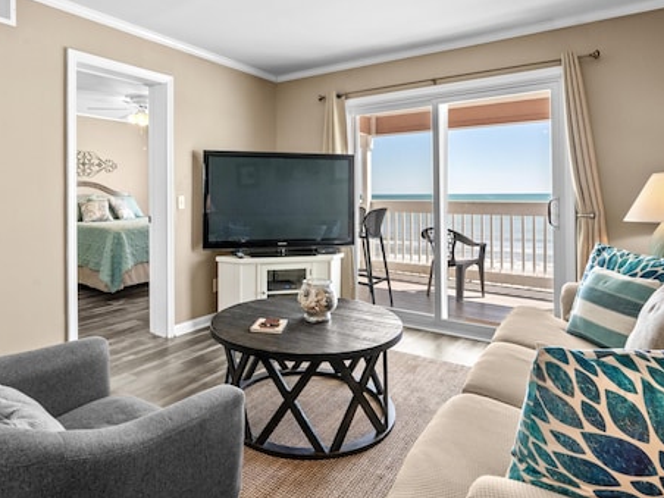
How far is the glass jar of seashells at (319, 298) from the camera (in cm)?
237.5
